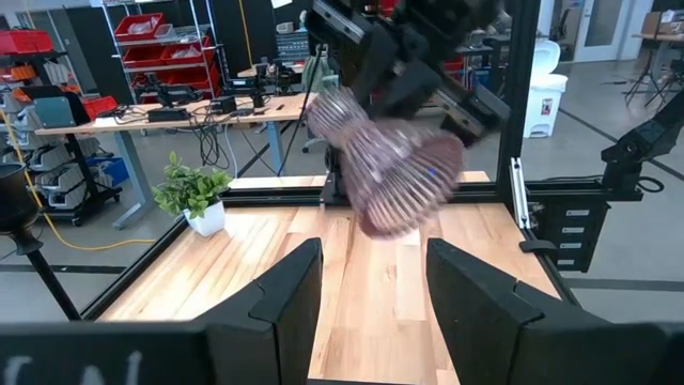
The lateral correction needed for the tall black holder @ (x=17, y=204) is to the left.
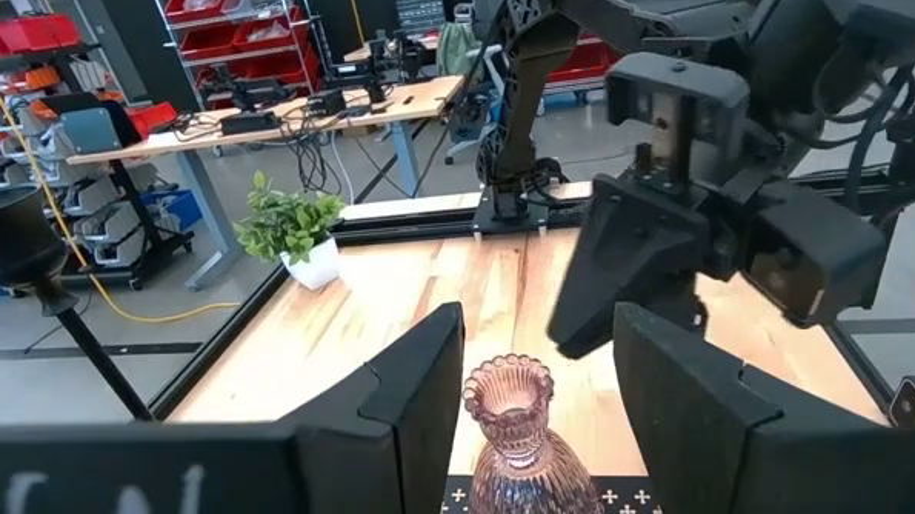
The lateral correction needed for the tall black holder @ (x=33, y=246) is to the left.
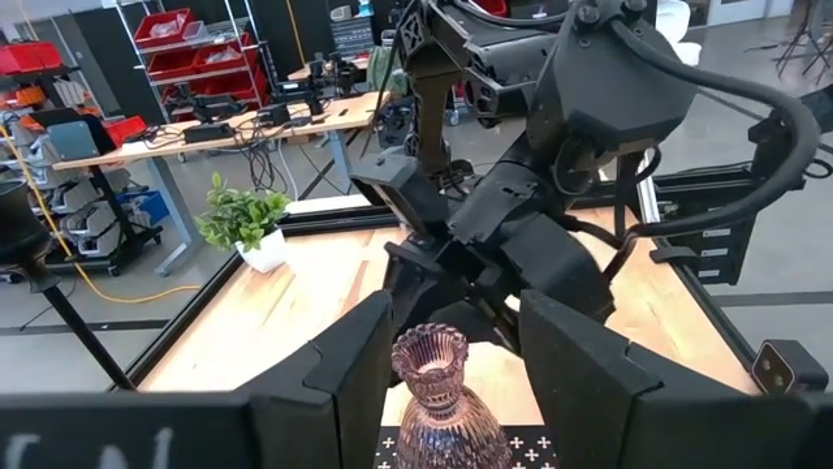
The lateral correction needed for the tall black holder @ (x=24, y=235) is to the left.
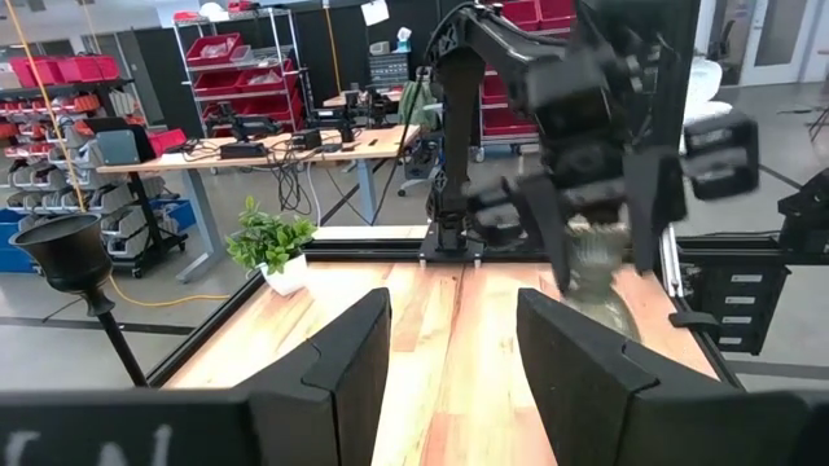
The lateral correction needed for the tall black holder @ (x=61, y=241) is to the left.
